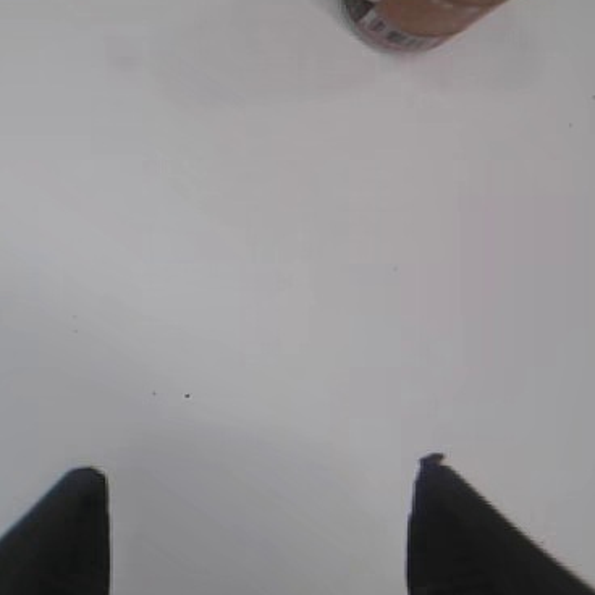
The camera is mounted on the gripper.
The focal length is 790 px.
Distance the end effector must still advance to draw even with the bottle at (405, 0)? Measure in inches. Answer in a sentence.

The gripper's remaining advance to be level with the bottle at (405, 0) is 7.4 inches.

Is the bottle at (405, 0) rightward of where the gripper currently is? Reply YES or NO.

YES

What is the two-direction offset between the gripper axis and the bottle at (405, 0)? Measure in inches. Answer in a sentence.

To center the bottle at (405, 0) on the tool axis, the gripper moves 2.0 inches to the right and 2.9 inches up.

